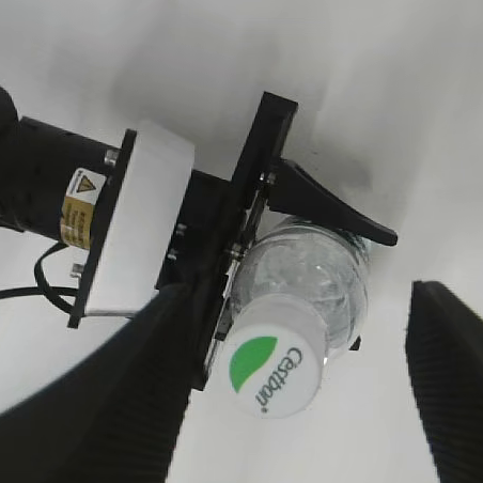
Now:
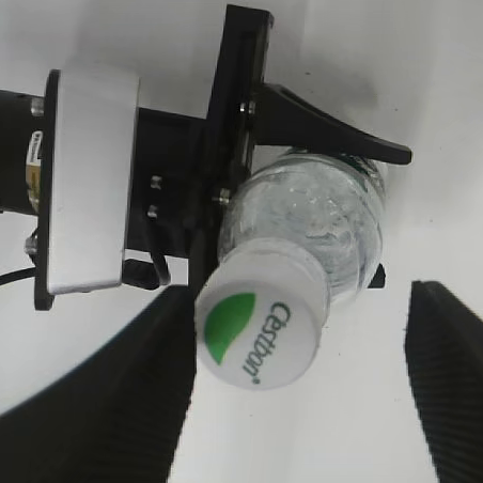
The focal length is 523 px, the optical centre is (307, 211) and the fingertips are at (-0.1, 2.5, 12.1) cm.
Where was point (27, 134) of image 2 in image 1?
[72, 169]
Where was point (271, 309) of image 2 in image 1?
[288, 352]
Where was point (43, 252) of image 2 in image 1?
[88, 278]
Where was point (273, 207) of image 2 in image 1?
[282, 268]
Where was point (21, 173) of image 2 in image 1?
[59, 202]
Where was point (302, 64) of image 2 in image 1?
[312, 145]
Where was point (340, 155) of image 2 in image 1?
[337, 230]
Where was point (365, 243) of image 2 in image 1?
[357, 308]
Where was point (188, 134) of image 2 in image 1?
[215, 192]
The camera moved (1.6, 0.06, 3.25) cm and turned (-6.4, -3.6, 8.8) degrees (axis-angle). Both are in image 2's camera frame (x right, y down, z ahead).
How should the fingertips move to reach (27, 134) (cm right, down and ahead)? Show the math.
In image 1: (72, 169)
Lens distortion: small
Without the rotation = (72, 169) rotated by (6.4, 3.6, -8.8) degrees = (100, 145)
Shift in x = 100 - 27 = 73 px
Pixels from centre = 100 - 307 = -207 px
Depth = (focal length * move right - pixels from centre * move ahead) / shift = (523 * 1.6 - (-207) * 3.25) / 73 = (836.8 - (-672.75)) / 73 = 1509.55 / 73 = 20.7 cm
Right of the camera = (x - centre x) * depth / focal length = (27 - 307) * 20.7 / 523 = -11.1 cm
Down from the camera = (y - centre y) * depth / focal length = (134 - 211) * 20.7 / 523 = -3.0 cm
Offset = (right, down, depth) - fingertips = (-11.1, -3.0, 20.7) - (-0.1, 2.5, 12.1) = (-11.0, -5.5, 8.6) cm
Between the fingers? no
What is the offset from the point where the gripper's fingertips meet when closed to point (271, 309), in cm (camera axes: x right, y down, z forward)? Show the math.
In image 1: (288, 352)
Lens distortion: small
Without the rotation = (288, 352) rotated by (6.4, 3.6, -8.8) degrees = (338, 290)
Shift in x = 338 - 271 = 67 px
Pixels from centre = 338 - 307 = 31 px
Depth = (focal length * move right - pixels from centre * move ahead) / shift = (523 * 1.6 - 31 * 3.25) / 67 = (836.8 - 100.75) / 67 = 736.05 / 67 = 11.0 cm
Right of the camera = (x - centre x) * depth / focal length = (271 - 307) * 11.0 / 523 = -0.8 cm
Down from the camera = (y - centre y) * depth / focal length = (309 - 211) * 11.0 / 523 = 2.1 cm
Offset = (right, down, depth) - fingertips = (-0.8, 2.1, 11.0) - (-0.1, 2.5, 12.1) = (-0.7, -0.4, -1.1) cm
Between the fingers? yes
